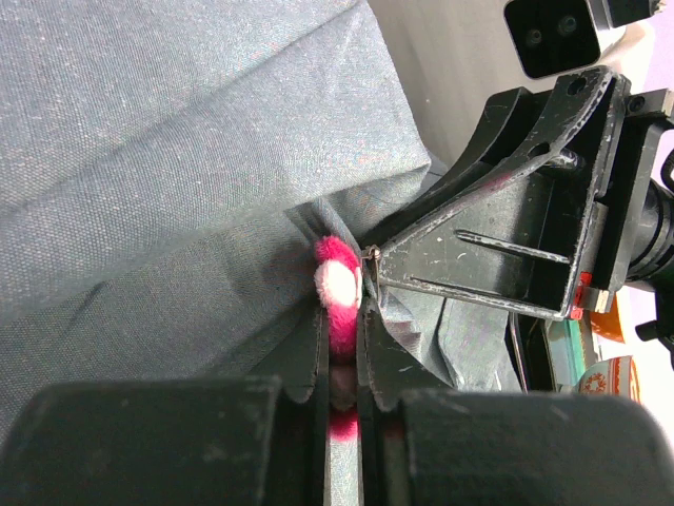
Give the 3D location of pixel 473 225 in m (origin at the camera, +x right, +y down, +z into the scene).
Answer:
(0.050, -0.011, 0.156)

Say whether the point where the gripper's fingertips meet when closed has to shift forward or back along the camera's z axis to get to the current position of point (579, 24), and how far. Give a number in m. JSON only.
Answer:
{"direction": "forward", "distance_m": 0.037}

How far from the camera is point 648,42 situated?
0.19 m

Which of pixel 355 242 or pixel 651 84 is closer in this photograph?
pixel 355 242

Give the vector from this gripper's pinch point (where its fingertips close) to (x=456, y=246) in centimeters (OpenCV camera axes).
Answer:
(4.2, -2.2, 0.5)

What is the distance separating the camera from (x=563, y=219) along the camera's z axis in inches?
6.48

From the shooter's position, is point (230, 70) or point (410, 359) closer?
point (410, 359)

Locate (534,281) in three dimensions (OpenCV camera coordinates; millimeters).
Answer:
(80, 12, 170)

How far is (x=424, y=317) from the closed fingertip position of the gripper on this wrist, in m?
0.08

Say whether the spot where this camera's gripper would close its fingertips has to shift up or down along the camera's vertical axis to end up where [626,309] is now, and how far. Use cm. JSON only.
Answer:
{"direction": "down", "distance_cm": 4.2}

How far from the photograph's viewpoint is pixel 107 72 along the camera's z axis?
8.9 centimetres

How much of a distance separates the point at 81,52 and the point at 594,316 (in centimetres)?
53.9

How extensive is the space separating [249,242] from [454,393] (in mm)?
107

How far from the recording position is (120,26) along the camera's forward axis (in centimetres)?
9.7

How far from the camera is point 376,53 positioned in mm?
148

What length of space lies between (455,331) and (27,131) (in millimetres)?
211

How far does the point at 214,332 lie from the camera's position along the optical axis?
122 millimetres

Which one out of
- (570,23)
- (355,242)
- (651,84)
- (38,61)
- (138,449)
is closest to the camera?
(138,449)

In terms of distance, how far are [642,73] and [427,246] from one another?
145mm

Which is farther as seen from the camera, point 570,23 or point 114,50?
point 570,23

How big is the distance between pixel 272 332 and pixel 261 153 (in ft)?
0.20

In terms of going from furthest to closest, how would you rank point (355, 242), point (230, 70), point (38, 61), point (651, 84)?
1. point (651, 84)
2. point (355, 242)
3. point (230, 70)
4. point (38, 61)

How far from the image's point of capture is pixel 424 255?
0.492 ft

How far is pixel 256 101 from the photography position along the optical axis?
11.0 centimetres

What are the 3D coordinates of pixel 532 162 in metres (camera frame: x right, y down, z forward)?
(0.072, -0.034, 0.155)

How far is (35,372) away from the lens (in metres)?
0.09
